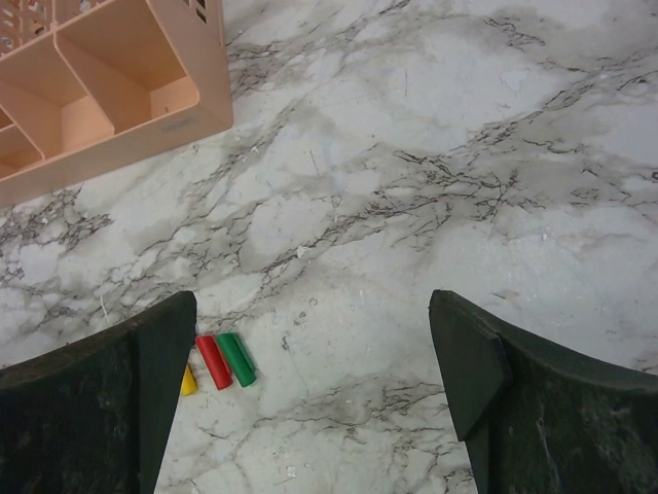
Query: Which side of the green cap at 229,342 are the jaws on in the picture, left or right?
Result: right
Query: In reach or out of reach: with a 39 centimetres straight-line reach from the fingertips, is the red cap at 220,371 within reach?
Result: yes
